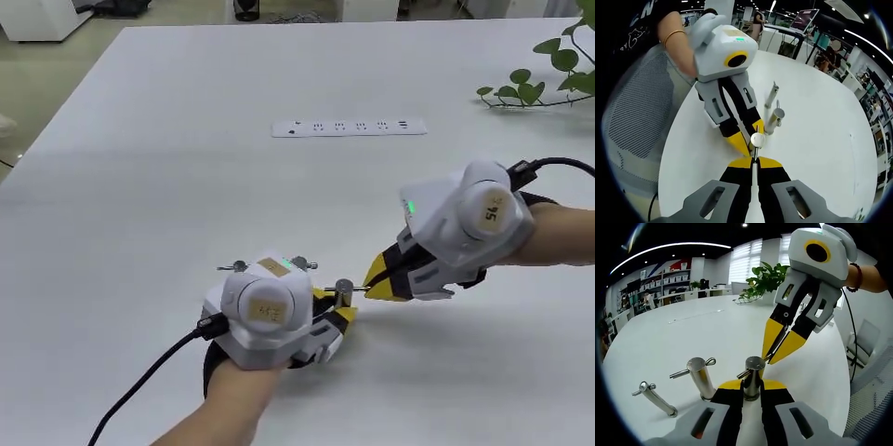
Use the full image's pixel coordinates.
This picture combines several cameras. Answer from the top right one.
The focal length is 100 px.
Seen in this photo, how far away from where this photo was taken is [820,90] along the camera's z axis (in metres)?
0.342

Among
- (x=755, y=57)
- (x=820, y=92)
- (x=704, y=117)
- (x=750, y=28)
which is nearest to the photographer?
(x=704, y=117)

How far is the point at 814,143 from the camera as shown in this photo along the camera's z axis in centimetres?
19.8

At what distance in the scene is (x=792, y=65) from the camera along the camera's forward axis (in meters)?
0.426

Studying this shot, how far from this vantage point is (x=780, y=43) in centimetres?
147.4

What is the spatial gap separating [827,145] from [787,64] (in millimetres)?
395

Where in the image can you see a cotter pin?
[755, 152]

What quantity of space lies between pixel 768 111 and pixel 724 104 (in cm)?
12.8

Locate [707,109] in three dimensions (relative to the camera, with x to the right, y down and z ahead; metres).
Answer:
(-0.053, -0.004, 0.116)

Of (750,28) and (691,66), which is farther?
(750,28)

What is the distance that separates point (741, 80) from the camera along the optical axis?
0.146 metres

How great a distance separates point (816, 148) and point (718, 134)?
8.97 inches

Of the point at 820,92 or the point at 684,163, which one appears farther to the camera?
the point at 820,92

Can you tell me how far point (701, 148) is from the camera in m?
0.158

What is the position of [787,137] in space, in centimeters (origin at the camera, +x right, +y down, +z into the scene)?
(8.2, 5.3, 19.8)

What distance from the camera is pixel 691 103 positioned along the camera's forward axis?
8.29 inches

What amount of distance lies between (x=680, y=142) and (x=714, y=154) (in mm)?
76

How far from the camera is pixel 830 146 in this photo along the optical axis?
0.196m
